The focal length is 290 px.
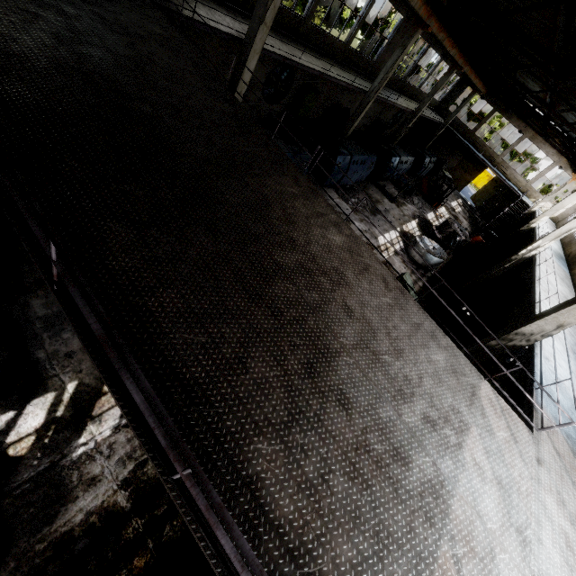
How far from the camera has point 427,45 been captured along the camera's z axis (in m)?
22.0

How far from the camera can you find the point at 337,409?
326cm

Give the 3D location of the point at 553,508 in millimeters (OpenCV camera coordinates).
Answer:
(3881, 3225, 4203)

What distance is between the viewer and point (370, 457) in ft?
10.3

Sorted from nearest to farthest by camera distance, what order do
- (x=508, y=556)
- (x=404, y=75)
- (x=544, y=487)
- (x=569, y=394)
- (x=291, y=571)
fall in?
(x=291, y=571), (x=508, y=556), (x=544, y=487), (x=569, y=394), (x=404, y=75)

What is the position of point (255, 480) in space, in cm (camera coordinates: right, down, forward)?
(-28, 163, 244)

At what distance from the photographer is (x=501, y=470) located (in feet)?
13.5

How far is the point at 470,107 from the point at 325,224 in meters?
40.3

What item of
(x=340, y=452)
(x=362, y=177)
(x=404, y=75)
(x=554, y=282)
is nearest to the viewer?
(x=340, y=452)

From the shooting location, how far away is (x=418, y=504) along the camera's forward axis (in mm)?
3104

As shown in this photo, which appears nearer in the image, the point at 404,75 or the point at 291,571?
the point at 291,571

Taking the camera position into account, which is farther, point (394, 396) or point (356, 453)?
point (394, 396)

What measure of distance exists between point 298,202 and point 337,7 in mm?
27438

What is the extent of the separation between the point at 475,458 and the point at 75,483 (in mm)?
6222

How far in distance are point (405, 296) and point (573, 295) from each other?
14128 mm

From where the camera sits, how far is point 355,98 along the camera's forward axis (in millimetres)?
21484

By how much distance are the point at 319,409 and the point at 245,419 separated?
88 centimetres

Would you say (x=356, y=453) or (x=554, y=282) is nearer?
(x=356, y=453)

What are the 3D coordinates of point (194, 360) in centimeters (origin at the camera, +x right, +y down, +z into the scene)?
(-89, 69, 276)

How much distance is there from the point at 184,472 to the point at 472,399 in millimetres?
4710

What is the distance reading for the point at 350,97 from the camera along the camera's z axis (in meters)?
21.0

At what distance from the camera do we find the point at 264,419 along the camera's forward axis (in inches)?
109

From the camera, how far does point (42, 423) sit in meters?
4.98
